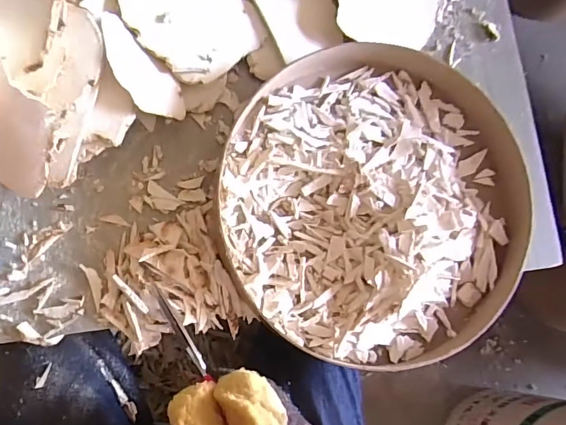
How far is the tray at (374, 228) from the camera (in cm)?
42.6
